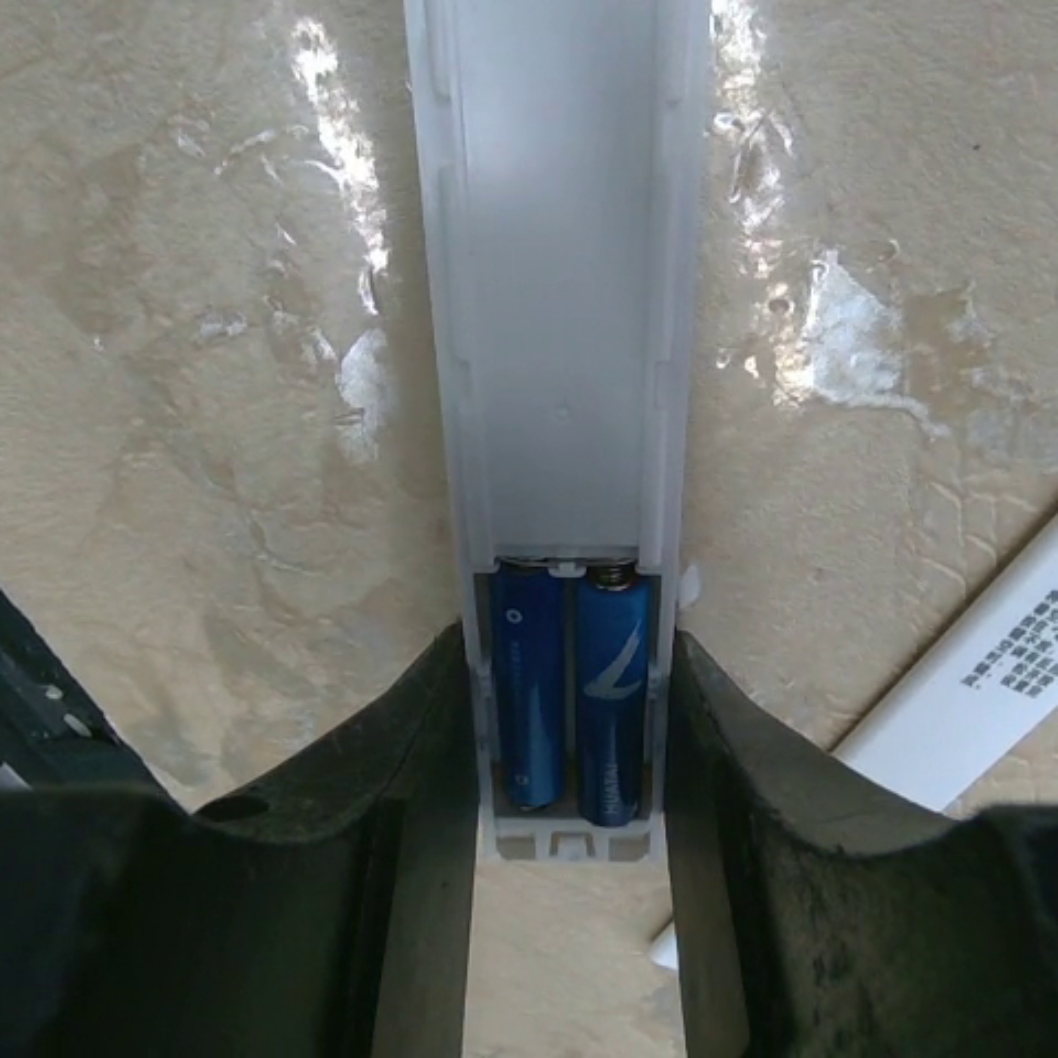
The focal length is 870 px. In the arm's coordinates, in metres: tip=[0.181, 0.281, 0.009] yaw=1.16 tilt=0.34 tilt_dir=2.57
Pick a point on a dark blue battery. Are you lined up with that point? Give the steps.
Dark blue battery: at (611, 605)
Spot straight below the gripper: (573, 646)
Gap right in the image ≈ 0.005 m
Gap up in the image ≈ 0.024 m
Image right, in the arm's axes = (cos(yaw), sin(yaw)) = (cos(1.16), sin(1.16)) = (0.399, 0.917)
Image up, in the arm's axes = (-sin(yaw), cos(yaw)) = (-0.917, 0.399)
Move = gap right × image right + gap up × image up = 0.005 × (0.399, 0.917) + 0.024 × (-0.917, 0.399) = (-0.020, 0.014) m
New position = tip + move = (0.181, 0.281) + (-0.020, 0.014) = (0.161, 0.295) m
Length of the move = √((-0.020)² + 0.014²) = 0.024 m
Lined up (within 0.02 m)? 0.024 ≥ 0.02, so no
